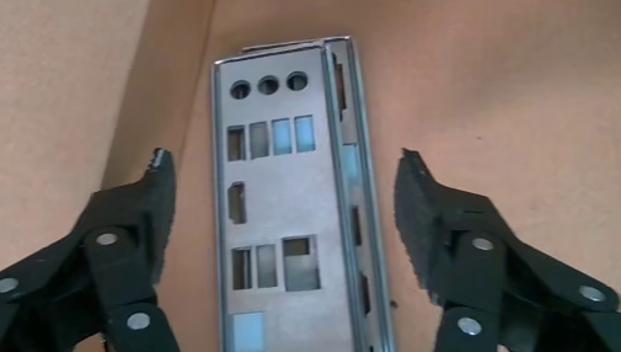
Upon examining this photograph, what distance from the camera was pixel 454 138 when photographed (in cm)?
21.1

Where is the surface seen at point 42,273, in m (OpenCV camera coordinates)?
(-0.053, 0.020, 0.103)

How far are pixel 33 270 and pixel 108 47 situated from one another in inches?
3.45

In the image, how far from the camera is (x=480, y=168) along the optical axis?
0.684 feet

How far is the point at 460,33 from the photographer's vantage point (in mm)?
224

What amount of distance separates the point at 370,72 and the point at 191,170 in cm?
8.3

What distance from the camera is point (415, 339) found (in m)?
0.191

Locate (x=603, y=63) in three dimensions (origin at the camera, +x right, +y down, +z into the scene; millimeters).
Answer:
(114, -44, 218)

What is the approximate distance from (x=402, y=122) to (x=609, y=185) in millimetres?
77

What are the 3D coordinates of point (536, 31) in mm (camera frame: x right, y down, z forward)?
(91, -59, 223)

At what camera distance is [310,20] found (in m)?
0.228

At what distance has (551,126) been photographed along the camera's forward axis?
21.1cm

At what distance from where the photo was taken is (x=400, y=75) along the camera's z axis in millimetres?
219

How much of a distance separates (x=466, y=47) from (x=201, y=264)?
13.6 centimetres

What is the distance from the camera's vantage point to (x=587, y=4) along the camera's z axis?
226 millimetres

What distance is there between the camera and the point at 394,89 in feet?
0.714
